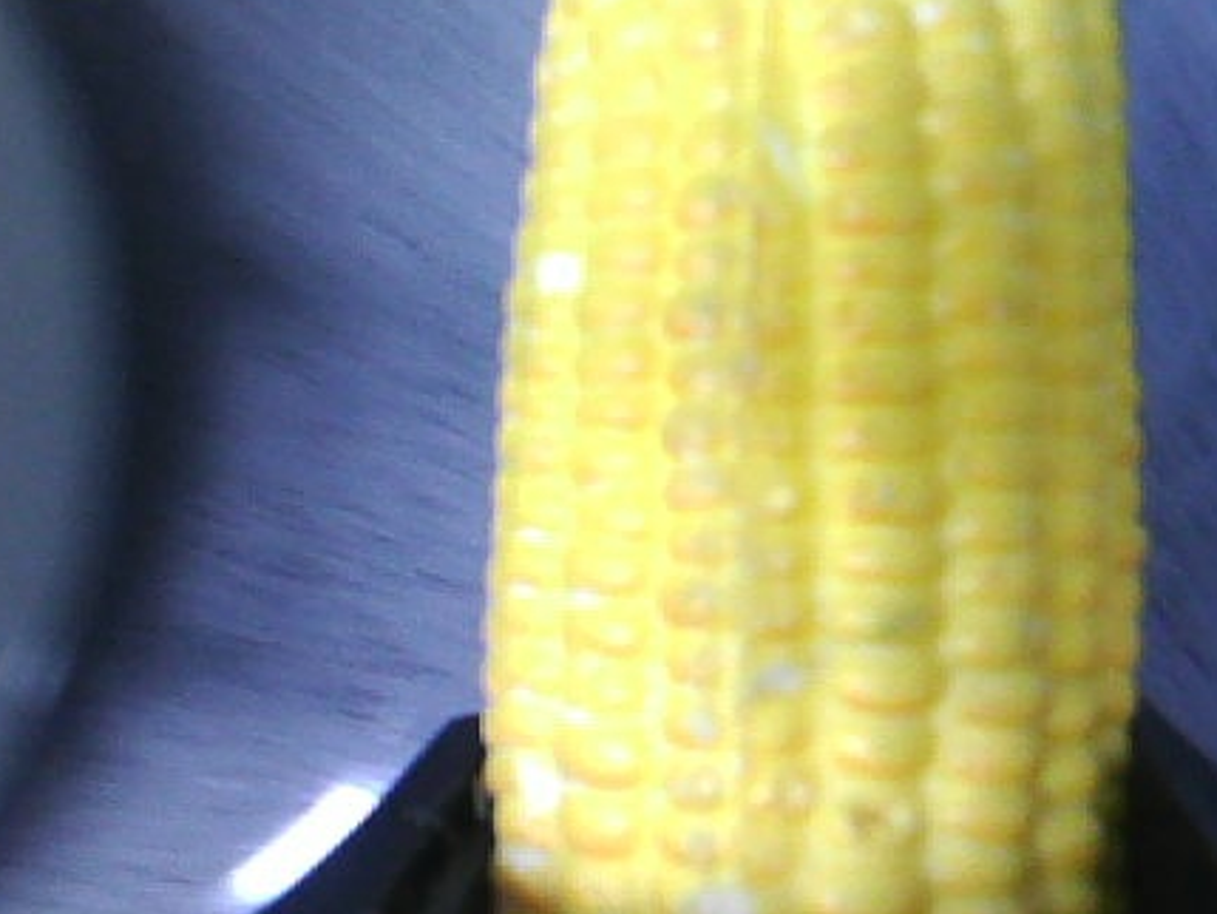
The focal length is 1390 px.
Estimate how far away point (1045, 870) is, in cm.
8.5
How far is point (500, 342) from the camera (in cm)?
25.0
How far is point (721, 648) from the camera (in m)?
0.081
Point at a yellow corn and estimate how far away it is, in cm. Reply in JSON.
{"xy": [815, 574], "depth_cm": 8.2}
